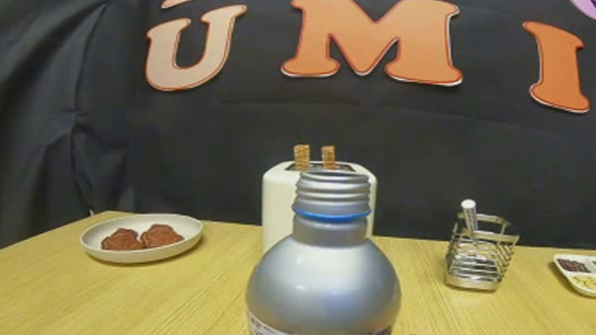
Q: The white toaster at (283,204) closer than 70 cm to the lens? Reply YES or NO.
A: YES.
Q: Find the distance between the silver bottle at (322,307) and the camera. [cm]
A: The silver bottle at (322,307) sits about 10.3 cm away.
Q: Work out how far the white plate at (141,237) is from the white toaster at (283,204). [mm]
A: Straight line: 266 mm.
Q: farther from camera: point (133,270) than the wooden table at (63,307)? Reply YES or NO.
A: YES.
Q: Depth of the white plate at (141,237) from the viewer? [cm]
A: It's about 47.9 cm away.
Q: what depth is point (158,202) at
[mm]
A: Approximately 827 mm.
